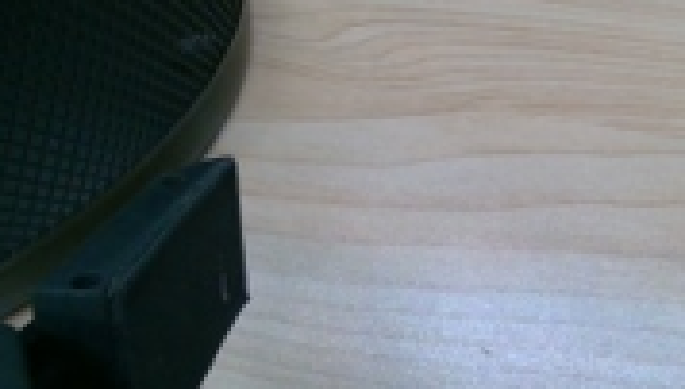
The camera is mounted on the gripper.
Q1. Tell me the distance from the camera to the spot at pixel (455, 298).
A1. 5.5 inches

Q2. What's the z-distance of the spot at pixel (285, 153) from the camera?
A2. 6.5 inches

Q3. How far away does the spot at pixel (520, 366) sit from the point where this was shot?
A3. 5.1 inches

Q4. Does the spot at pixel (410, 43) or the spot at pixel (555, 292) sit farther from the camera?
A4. The spot at pixel (410, 43)

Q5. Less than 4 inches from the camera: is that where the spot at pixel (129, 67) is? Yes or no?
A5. No

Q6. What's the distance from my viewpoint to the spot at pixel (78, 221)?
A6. 5.1 inches

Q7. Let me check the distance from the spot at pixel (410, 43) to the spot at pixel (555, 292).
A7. 3.4 inches

